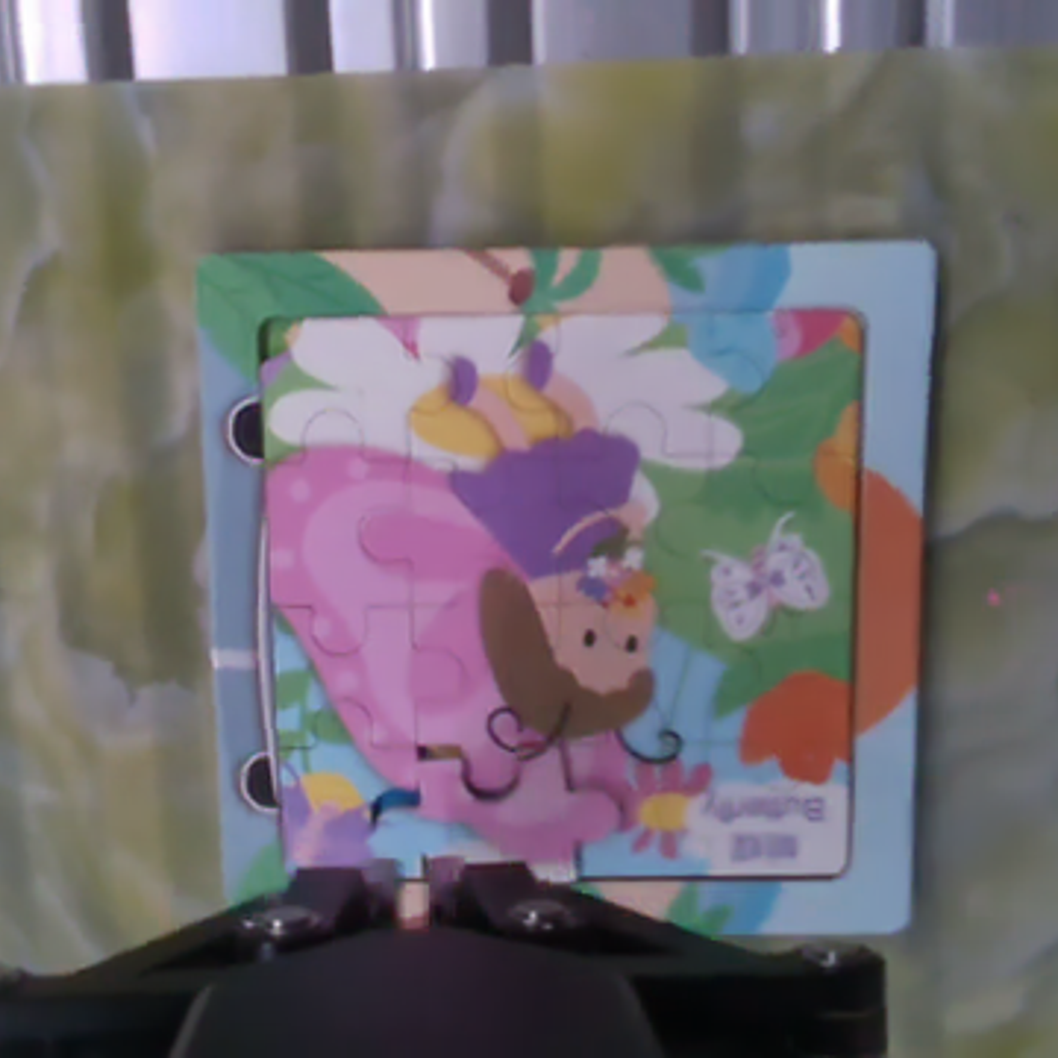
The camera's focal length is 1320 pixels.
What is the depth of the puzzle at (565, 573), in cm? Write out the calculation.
Real size ≈ 14.0 cm
Opposite edges: (254, 578), (918, 568)
Size in the image = √((918 - 254)² + (578 - 568)²) = 664 px
Depth = focal length × real size / size in the image = 1320 × 14.0 / 664 = 27.8 cm
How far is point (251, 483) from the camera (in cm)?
27.9
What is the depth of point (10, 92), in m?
0.272
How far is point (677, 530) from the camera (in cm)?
27.9
